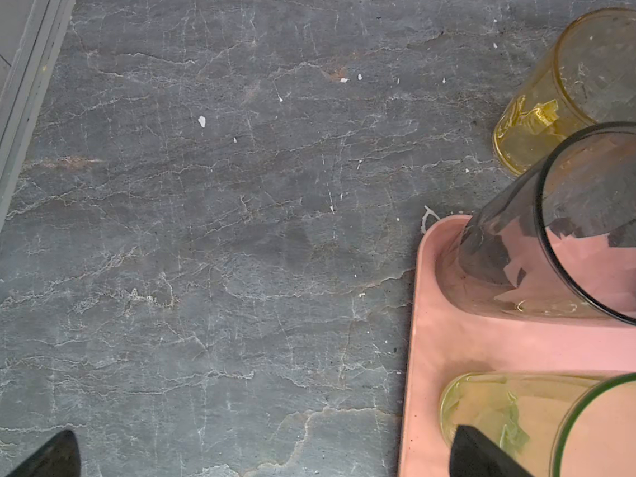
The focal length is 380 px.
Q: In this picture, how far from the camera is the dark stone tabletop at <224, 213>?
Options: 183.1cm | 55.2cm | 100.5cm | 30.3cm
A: 30.3cm
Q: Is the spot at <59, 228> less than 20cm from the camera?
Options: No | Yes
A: No
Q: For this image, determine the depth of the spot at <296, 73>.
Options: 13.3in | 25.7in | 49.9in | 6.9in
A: 13.3in
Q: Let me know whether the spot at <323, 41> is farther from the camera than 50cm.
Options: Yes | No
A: No
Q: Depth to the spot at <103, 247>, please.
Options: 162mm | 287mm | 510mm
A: 287mm
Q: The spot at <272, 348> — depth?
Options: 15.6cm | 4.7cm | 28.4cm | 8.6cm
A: 28.4cm
